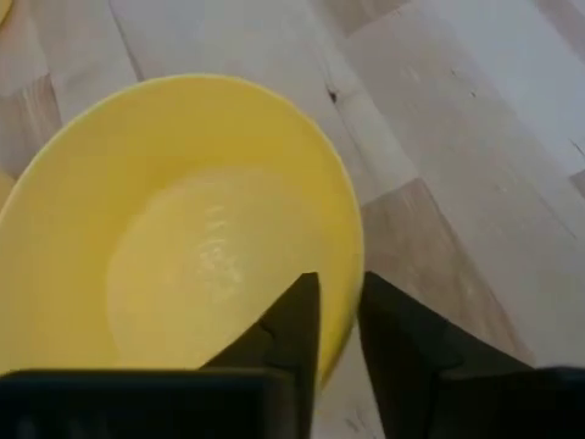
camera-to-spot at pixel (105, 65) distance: 20.4cm
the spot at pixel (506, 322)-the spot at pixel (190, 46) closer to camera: the spot at pixel (506, 322)
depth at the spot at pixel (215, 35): 19.2cm
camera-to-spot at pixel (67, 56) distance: 21.2cm
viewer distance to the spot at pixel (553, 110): 14.4cm
